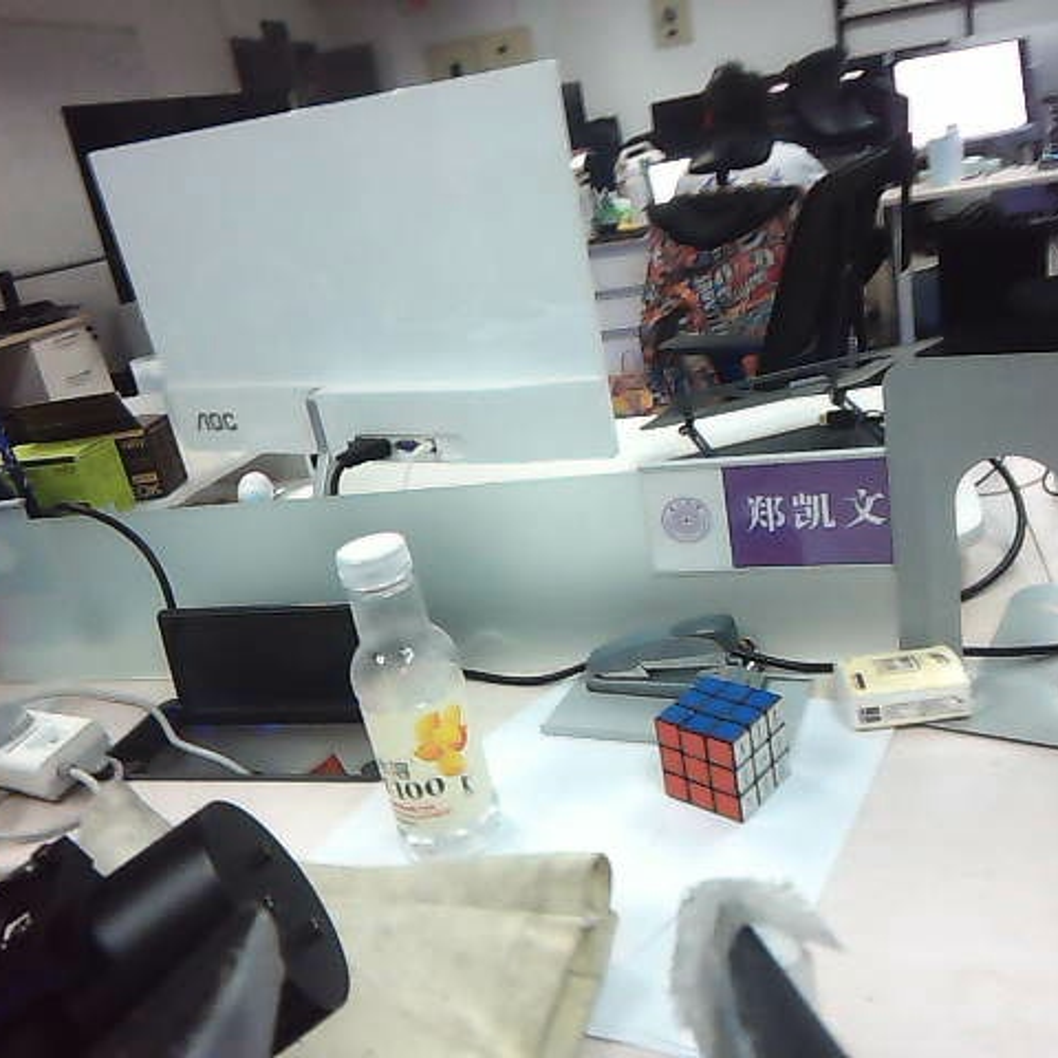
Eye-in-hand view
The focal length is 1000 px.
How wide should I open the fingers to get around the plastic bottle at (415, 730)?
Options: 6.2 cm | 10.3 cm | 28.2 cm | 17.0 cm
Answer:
6.2 cm
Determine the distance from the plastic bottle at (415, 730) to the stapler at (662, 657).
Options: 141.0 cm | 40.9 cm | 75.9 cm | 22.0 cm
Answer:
22.0 cm
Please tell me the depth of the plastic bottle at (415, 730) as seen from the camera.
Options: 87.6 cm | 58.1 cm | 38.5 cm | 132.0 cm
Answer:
58.1 cm
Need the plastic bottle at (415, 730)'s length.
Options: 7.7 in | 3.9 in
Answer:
7.7 in
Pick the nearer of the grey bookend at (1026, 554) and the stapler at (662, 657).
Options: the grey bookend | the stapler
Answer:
the stapler
